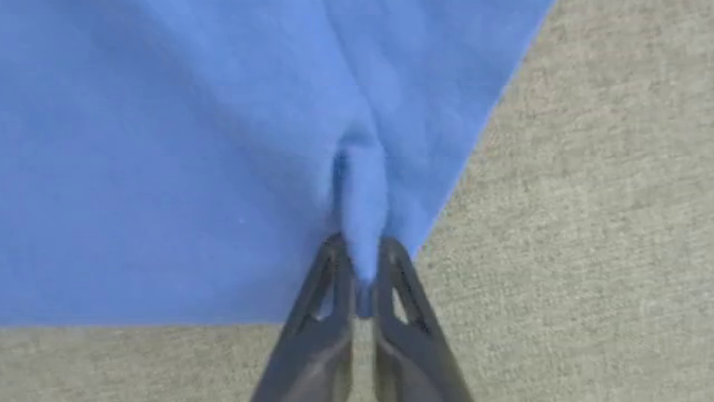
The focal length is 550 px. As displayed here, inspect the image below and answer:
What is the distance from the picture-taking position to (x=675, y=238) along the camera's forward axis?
12.7 cm

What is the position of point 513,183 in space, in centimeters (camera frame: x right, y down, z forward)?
(3.6, -0.4, 12.6)

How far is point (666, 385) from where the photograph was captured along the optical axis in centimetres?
13.5

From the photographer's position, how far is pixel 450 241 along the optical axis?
0.423 ft

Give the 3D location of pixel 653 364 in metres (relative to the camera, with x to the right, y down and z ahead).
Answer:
(0.071, 0.039, 0.133)

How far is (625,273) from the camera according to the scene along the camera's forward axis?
12.9 centimetres

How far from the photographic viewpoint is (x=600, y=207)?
0.413 feet

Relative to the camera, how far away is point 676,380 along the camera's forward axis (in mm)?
134

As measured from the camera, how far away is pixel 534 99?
0.401 ft

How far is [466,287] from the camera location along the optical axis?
0.130 metres

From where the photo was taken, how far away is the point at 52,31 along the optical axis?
106 mm

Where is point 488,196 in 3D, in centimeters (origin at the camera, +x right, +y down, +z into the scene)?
(3.0, -0.1, 12.7)
